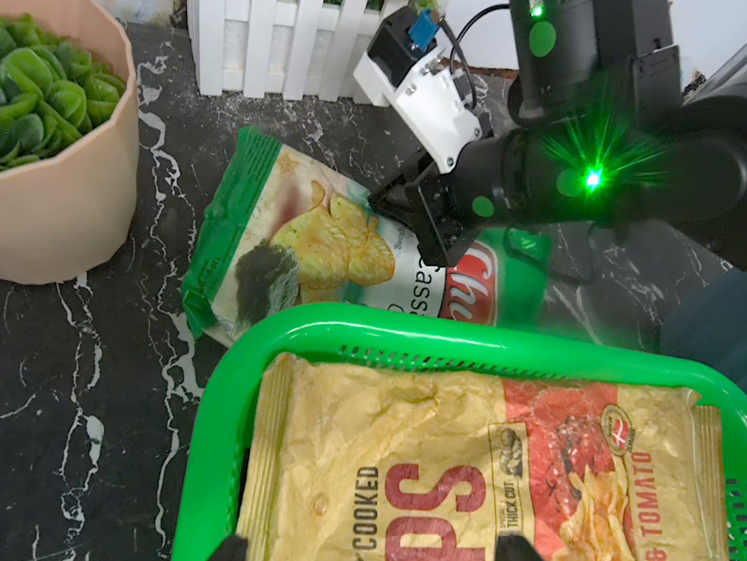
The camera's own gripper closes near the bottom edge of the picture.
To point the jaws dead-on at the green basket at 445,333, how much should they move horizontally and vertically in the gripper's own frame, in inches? right 1.5 in, down 1.6 in
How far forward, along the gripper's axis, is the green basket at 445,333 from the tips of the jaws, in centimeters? 15.8 cm
